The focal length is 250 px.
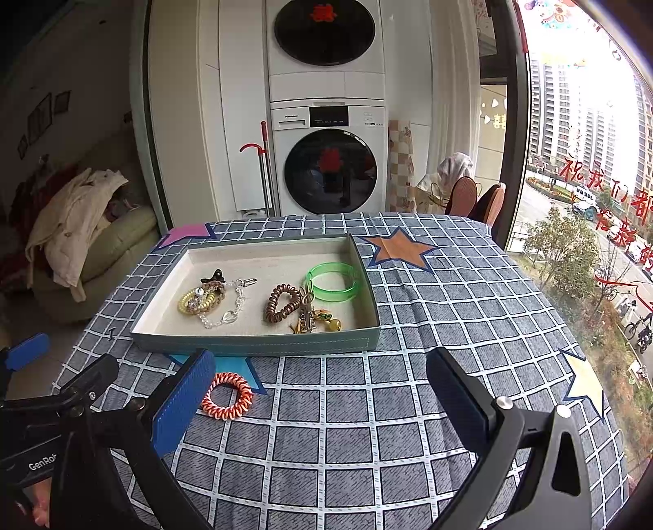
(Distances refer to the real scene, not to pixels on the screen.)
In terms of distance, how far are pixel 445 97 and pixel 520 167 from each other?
481 millimetres

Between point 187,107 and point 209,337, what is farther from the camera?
point 187,107

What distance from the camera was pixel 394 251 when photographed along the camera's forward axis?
0.418m

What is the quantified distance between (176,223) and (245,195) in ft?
1.414

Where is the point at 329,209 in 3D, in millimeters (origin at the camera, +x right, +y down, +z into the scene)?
(53, -383, 1365)

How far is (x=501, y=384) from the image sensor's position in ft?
0.638

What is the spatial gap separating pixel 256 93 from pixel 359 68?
531 mm

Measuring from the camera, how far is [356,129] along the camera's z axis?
1.110m

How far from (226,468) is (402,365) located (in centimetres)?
19.3

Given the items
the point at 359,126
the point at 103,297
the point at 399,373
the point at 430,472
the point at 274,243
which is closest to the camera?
the point at 430,472

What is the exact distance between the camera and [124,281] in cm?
38.2

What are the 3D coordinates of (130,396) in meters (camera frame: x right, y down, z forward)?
(-0.210, 0.131, 0.197)

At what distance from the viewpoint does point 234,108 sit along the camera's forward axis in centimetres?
103.6

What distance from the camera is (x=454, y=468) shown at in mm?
138

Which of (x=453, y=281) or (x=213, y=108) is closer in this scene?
(x=453, y=281)

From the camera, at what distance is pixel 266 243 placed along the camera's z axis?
15.82 inches

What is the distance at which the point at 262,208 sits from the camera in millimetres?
1391
